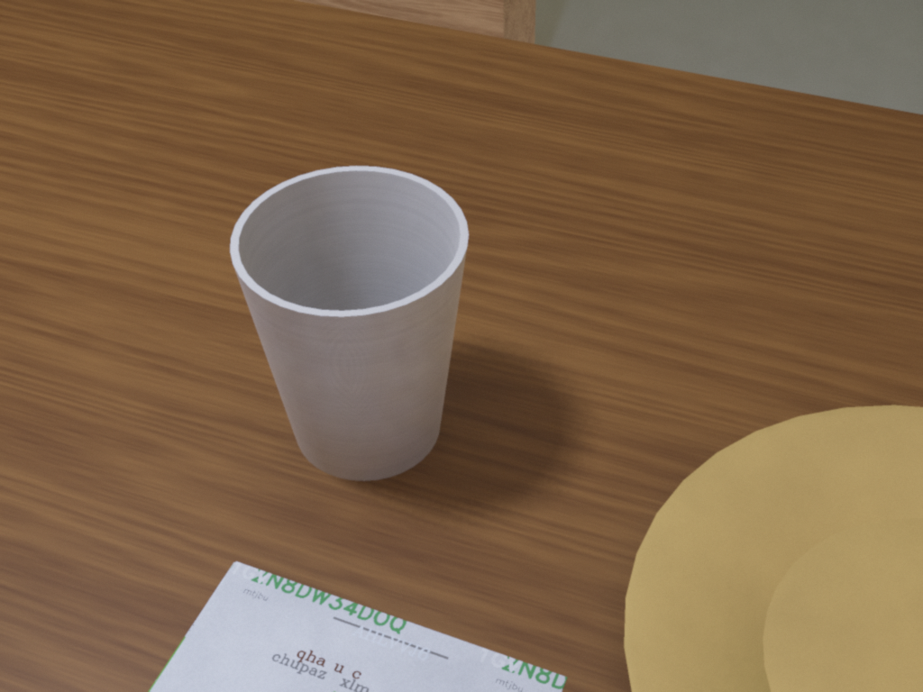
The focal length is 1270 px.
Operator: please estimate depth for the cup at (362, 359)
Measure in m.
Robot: In this image, the depth of the cup at (362, 359) is roughly 0.456 m.
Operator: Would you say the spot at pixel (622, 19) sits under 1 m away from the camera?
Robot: no
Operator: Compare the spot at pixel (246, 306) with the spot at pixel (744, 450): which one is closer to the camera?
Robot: When the spot at pixel (246, 306) and the spot at pixel (744, 450) are compared by distance to the camera, the closer is the spot at pixel (744, 450).
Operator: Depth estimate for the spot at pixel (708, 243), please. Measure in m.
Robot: In this image, the depth of the spot at pixel (708, 243) is roughly 0.624 m.
